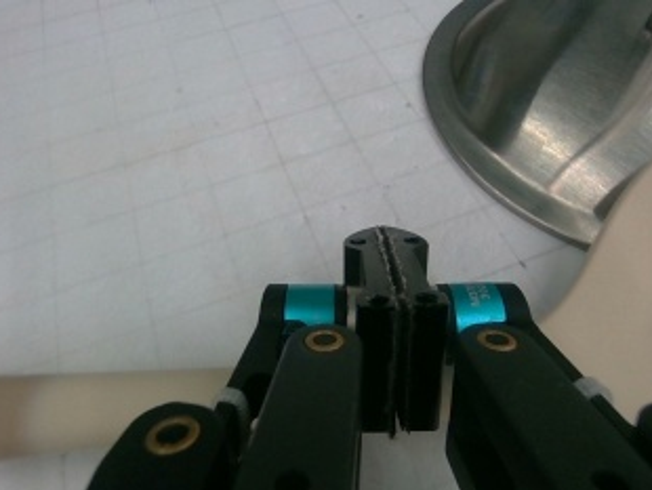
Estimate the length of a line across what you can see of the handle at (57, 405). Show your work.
True span: about 1.7 cm
Opposite edges: (57, 376), (59, 451)
Span in pixels = sqrt((59 - 57)^2 + (451 - 376)^2) = 75 px
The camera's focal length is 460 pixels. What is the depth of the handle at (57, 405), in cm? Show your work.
Distance = focal length * true span / span in pixels = 460 * 1.7 / 75 = 10.4 cm
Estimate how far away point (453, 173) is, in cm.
13.7
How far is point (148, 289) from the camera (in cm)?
12.1
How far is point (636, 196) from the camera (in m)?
0.10
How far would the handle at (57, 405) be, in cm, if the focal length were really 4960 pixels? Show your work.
Distance = focal length * true span / span in pixels = 4960 * 1.7 / 75 = 112.4 cm
